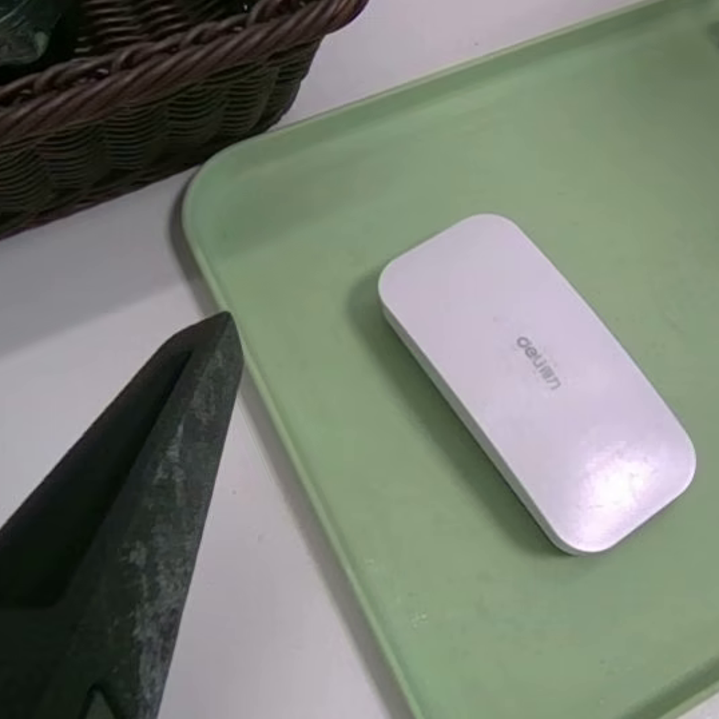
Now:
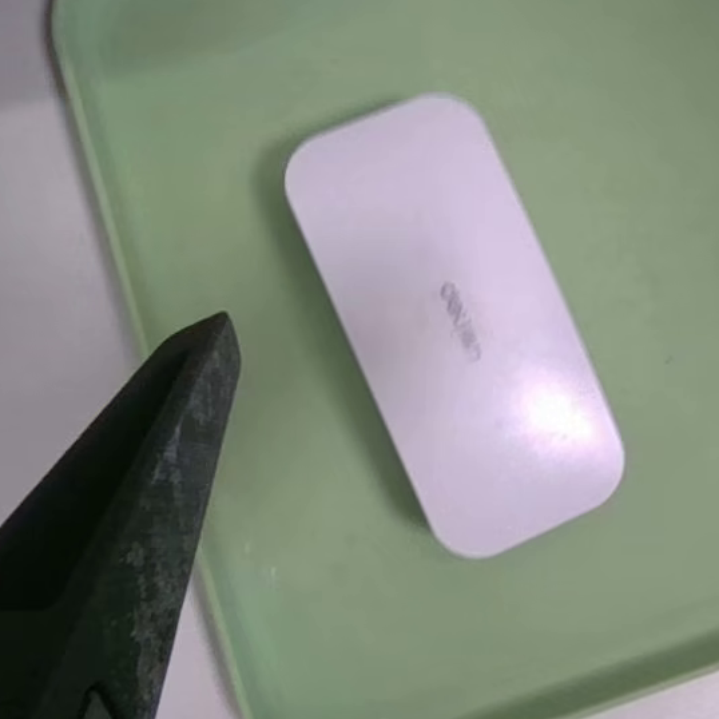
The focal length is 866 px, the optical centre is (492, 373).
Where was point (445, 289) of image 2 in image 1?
[521, 341]
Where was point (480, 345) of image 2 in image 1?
[557, 376]
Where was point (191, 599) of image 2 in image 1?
[358, 655]
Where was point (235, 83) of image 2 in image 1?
[322, 245]
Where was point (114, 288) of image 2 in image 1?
[253, 410]
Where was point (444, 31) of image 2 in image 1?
[469, 183]
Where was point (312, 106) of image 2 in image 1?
[382, 251]
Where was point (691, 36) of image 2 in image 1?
[651, 153]
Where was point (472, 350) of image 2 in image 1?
[552, 381]
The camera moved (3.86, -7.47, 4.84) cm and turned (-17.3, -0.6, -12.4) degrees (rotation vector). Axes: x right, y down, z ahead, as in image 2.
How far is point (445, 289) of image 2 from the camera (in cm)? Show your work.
Match in image 1: (521, 341)
Lens distortion: small
With the camera's turn undone = (521, 341) rotated by (17.3, 0.6, 12.4) degrees = (568, 79)
Shift in y = 79 − 289 = -210 px
Pixels from centre = 79 − 373 = -294 px
Depth = (focal length × move down − pixels from centre × move ahead) / shift = (866 × (-7.47) − (-294) × 4.84) / (-210) = (-6469.02 − (-1422.96)) / (-210) = -5046.06 / (-210) = 24.0 cm
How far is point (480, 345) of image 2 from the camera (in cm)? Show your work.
Match in image 1: (557, 376)
Lens distortion: small
With the camera's turn undone = (557, 376) rotated by (17.3, 0.6, 12.4) degrees = (596, 125)
Shift in y = 125 − 345 = -220 px
Pixels from centre = 125 − 373 = -248 px
Depth = (focal length × move down − pixels from centre × move ahead) / shift = (866 × (-7.47) − (-248) × 4.84) / (-220) = (-6469.02 − (-1200.32)) / (-220) = -5268.7 / (-220) = 23.9 cm
